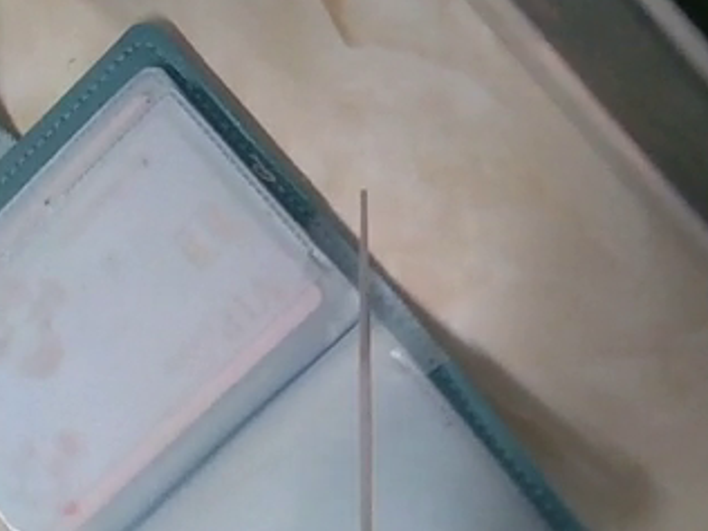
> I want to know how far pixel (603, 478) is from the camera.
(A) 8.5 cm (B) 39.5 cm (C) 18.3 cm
C
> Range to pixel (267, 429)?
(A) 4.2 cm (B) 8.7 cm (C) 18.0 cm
C
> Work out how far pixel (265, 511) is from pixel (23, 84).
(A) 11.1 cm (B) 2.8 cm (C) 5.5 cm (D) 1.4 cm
A
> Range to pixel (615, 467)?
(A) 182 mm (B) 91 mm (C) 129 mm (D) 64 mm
A
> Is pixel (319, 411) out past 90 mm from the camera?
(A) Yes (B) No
A
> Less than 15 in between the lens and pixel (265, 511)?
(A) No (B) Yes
B
